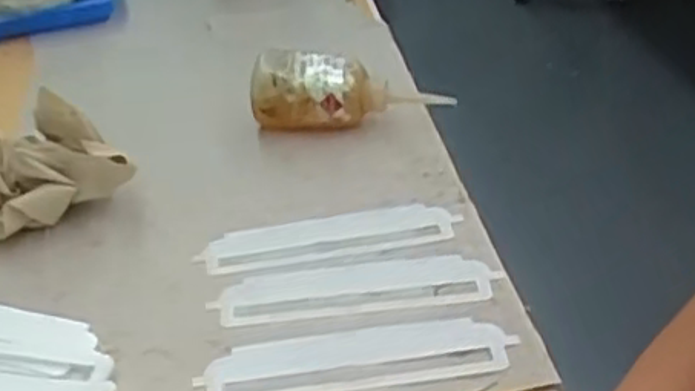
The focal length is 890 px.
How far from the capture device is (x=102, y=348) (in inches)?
21.77

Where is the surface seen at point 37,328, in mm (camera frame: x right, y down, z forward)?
(-197, 85, 557)

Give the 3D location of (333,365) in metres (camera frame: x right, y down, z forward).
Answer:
(-0.008, 0.101, 0.523)

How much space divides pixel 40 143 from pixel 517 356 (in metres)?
0.388

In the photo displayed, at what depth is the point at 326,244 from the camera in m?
0.627

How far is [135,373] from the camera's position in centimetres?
53.2

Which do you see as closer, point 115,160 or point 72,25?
point 115,160

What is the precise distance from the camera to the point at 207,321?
1.859 ft

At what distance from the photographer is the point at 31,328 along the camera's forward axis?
1.829ft

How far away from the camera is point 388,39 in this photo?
946 mm

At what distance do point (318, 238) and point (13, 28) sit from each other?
0.528 meters

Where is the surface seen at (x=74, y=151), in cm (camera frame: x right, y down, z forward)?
(-20.5, -3.3, 66.5)

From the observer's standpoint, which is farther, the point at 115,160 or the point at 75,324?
the point at 115,160

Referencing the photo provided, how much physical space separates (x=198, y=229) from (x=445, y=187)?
19.0 centimetres

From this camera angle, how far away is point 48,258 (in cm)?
63.8

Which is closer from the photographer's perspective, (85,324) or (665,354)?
(665,354)

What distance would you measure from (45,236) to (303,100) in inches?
9.17

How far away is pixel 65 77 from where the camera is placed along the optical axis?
1.006 metres

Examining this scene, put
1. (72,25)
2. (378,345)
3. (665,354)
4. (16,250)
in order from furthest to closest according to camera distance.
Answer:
1. (72,25)
2. (16,250)
3. (378,345)
4. (665,354)

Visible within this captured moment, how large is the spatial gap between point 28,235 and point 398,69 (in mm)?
478

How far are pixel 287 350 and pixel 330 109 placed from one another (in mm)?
262

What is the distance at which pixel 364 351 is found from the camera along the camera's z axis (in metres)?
0.531

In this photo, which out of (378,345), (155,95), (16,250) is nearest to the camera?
(378,345)
